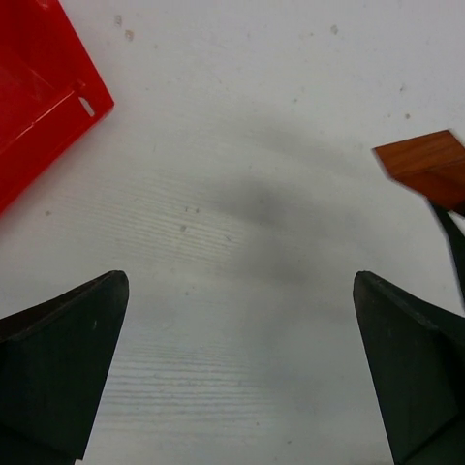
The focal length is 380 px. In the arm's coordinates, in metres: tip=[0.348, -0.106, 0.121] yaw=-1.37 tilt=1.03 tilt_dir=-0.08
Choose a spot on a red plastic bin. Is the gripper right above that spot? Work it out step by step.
Red plastic bin: pixel (24, 91)
Spot straight below the gripper: (167, 291)
Error right in the picture ~ -0.094 m
Error up in the picture ~ 0.120 m
Picture right, in the arm's axes = (cos(yaw), sin(yaw)) = (cos(-1.37), sin(-1.37)) = (0.199, -0.980)
Picture up, in the arm's axes = (-sin(yaw), cos(yaw)) = (0.980, 0.199)
Move = error right * picture right + error up * picture up = -0.094 * (0.199, -0.980) + 0.120 * (0.980, 0.199) = (0.099, 0.116) m
Goal = tip + move = (0.348, -0.106) + (0.099, 0.116) = (0.447, 0.010) m
Distance to move = sqrt(0.099**2 + 0.116**2) = 0.153 m
Lined up (within 0.02 m)? 0.153 >= 0.02, so no
